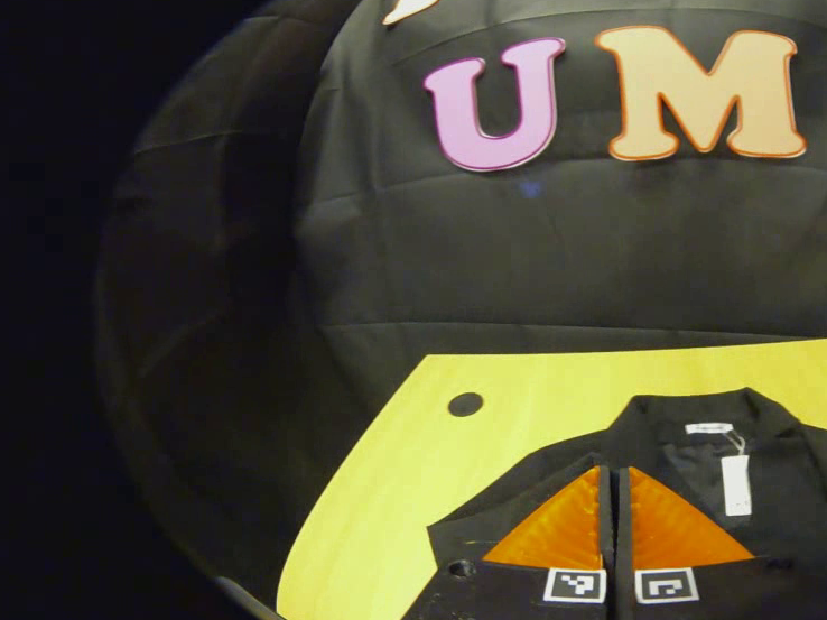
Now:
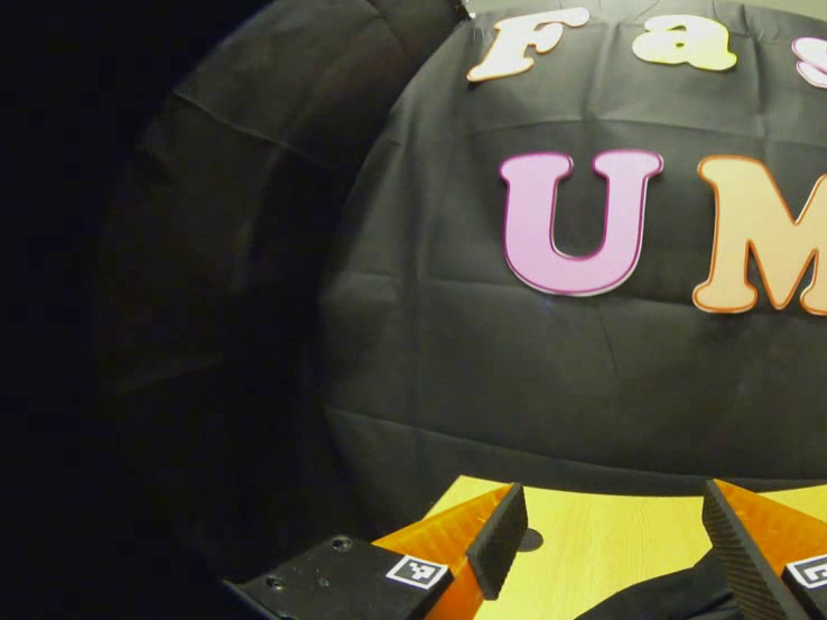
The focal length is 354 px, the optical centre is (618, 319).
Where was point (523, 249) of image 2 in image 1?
[455, 140]
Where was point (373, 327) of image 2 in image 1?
[349, 245]
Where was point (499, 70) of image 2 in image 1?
[410, 10]
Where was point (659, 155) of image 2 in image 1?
[560, 38]
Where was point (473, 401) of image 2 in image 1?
[441, 285]
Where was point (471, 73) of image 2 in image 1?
[386, 19]
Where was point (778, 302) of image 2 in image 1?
[702, 146]
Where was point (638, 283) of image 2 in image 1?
[559, 146]
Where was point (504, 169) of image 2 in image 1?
[428, 82]
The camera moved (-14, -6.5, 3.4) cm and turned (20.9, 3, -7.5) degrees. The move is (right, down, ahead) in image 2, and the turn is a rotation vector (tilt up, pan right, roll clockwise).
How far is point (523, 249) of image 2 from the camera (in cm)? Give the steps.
Match in image 1: (455, 140)
Lens distortion: too large to triangulate
Depth by eye ≈ 63.3 cm
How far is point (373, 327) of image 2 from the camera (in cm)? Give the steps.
Match in image 1: (349, 245)
Lens distortion: too large to triangulate
Depth by eye ≈ 62.3 cm
